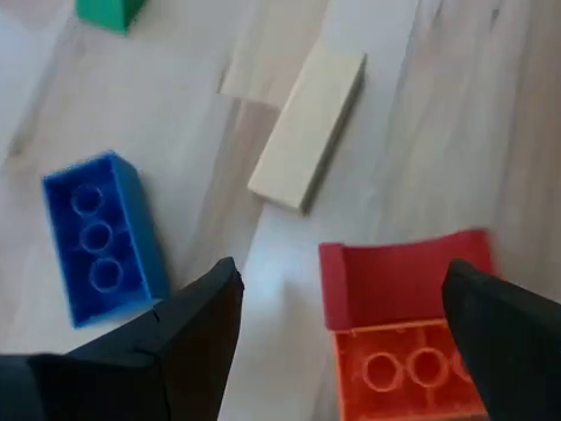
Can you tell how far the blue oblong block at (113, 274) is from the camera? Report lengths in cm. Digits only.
14.7
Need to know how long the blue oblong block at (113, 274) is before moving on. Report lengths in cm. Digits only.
6.3
